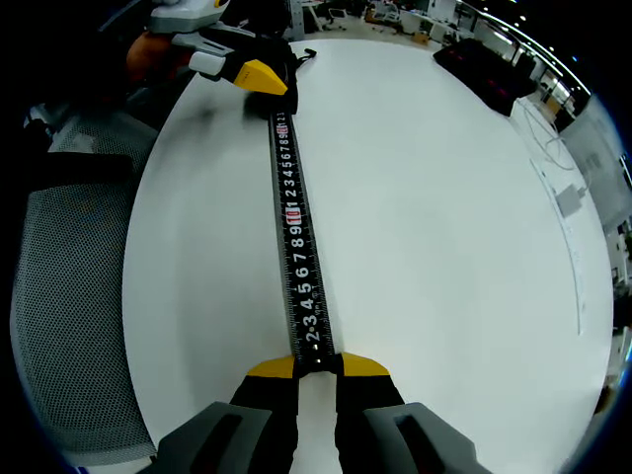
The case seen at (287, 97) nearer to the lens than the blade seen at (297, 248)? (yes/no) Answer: no
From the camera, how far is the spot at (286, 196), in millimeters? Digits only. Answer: 141
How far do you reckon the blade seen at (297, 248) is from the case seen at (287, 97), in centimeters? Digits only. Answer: 17.0
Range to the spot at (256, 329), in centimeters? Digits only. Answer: 13.1
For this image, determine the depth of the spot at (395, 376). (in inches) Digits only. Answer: 4.7
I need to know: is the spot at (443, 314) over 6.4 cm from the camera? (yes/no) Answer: yes
